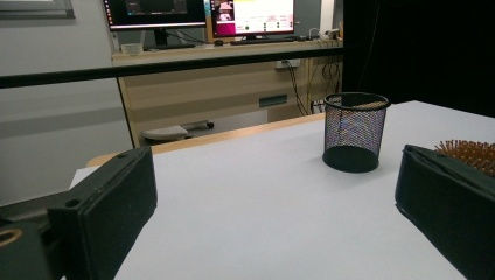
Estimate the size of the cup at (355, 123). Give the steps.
Real span ≈ 12.3 cm
Opposite edges: (355, 172), (356, 92)
Span in pixels = √((356 − 355)² + (172 − 92)²) = 80 px
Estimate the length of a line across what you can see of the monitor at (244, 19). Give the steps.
Real span ≈ 59.8 cm
Opposite edges: (211, 19), (293, 19)
Span in pixels = 293 − 211 = 82 px
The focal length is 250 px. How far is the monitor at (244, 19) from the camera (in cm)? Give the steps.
Depth = focal length × real span ÷ span in pixels = 250 × 59.8 ÷ 82 = 182.3 cm
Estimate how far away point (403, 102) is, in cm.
157.1
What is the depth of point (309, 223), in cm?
27.0
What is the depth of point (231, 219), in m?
0.281
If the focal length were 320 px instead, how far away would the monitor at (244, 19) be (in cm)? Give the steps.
Depth = focal length × real span ÷ span in pixels = 320 × 59.8 ÷ 82 = 233.4 cm
